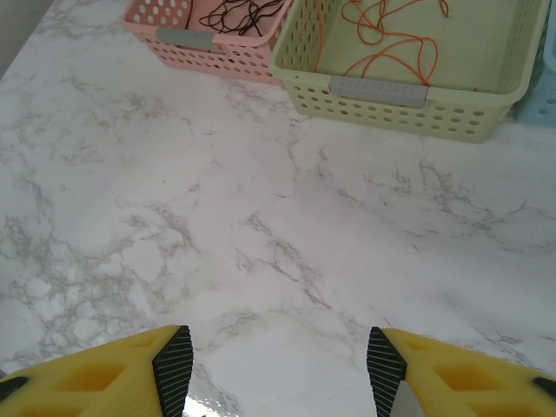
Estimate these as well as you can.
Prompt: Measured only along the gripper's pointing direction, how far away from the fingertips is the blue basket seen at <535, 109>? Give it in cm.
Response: Something like 23.2cm.

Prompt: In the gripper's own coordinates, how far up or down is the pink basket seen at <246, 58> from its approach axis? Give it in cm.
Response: The TCP, moving up or down in gripper coordinates to center on the pink basket seen at <246, 58>, needs to go 6.0cm up.

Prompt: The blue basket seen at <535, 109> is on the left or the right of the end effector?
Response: It's right for the blue basket seen at <535, 109>.

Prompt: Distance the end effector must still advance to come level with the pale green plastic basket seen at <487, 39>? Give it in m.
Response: The pale green plastic basket seen at <487, 39> is 0.326m ahead.

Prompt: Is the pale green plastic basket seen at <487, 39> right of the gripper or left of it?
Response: Right, no doubt.

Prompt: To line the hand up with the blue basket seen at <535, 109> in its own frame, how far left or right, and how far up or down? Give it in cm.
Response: The alignment correction needed for the blue basket seen at <535, 109> in the end effector's frame is 21.7cm right and 2.4cm up.

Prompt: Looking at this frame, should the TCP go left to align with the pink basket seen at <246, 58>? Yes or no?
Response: Yes.

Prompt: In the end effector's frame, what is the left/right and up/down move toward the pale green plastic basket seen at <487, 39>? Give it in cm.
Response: To line the gripper up with the pale green plastic basket seen at <487, 39> in its own frame, it should move 21.3cm right and 7.9cm up.

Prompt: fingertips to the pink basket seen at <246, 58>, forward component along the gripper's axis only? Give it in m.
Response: Around 0.335m to go.

